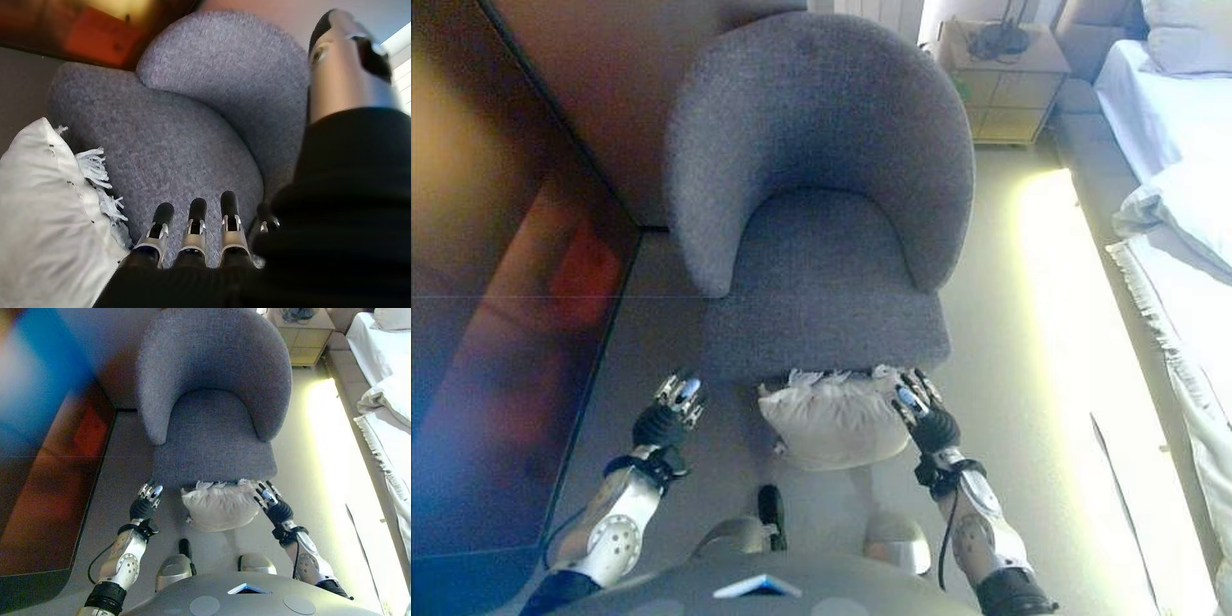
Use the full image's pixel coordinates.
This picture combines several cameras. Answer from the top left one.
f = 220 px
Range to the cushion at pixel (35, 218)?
337 mm.

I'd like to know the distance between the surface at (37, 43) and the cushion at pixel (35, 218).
915 mm.

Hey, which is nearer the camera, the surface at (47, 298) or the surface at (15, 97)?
The surface at (47, 298).

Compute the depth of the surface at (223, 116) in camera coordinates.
883 mm.

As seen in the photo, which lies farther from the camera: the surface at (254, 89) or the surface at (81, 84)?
The surface at (254, 89).

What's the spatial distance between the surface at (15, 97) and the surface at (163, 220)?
938 mm.

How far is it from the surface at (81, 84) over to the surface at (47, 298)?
388 mm.

